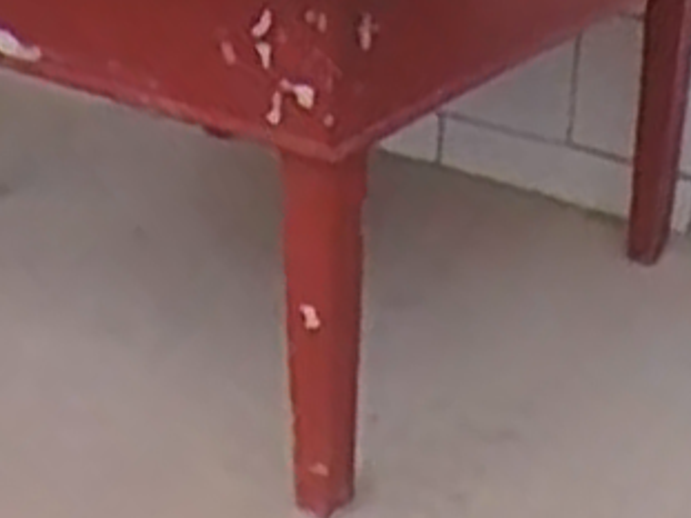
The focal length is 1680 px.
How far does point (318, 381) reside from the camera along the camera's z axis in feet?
3.727

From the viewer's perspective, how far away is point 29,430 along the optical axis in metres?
1.286

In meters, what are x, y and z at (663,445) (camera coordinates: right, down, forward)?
(0.242, 0.142, 1.287)

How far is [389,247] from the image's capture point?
4.978 ft

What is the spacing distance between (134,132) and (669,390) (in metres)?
0.635

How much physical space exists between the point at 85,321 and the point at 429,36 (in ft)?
1.563

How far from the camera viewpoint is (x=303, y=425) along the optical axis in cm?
113.5

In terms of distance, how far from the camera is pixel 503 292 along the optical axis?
1.483 metres

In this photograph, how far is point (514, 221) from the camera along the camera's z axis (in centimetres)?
162.4

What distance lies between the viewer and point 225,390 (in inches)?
53.56

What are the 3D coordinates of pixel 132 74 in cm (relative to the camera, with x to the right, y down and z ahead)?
(-14.2, -12.3, 111.8)

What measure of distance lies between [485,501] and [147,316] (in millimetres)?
383

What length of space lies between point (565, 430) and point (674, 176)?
0.309 meters

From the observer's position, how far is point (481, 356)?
137.3 centimetres

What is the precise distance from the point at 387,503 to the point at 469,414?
12.4 centimetres

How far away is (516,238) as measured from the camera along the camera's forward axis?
1600 millimetres

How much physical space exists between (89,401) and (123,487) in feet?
0.473

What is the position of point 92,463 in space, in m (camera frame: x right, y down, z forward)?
(-0.186, 0.150, 1.232)
